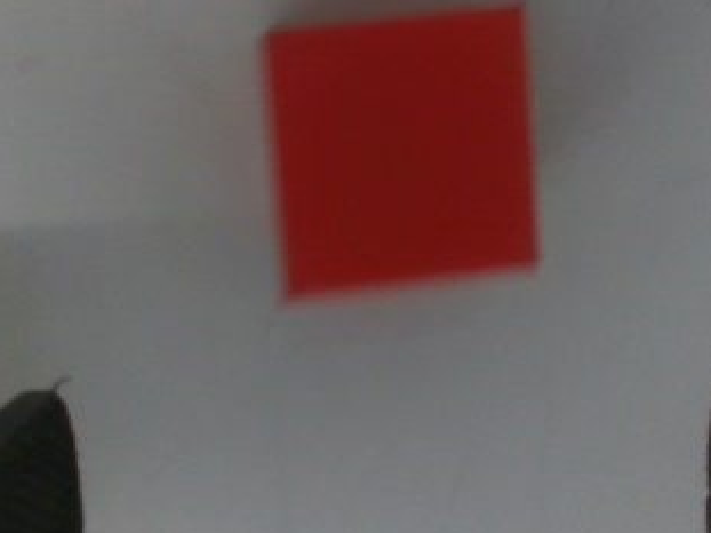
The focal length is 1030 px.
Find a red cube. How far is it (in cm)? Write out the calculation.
Pixel: (398, 94)
Endpoints: (393, 21), (416, 276)
Apparent size = sqrt((416 - 393)^2 + (276 - 21)^2) = 256 px
True size ≈ 5.3 cm
Depth = focal length * true size / apparent size = 1030 * 5.3 / 256 = 21.3 cm
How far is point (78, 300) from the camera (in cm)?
23.7
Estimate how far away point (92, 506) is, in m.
0.244
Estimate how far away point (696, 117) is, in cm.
24.0
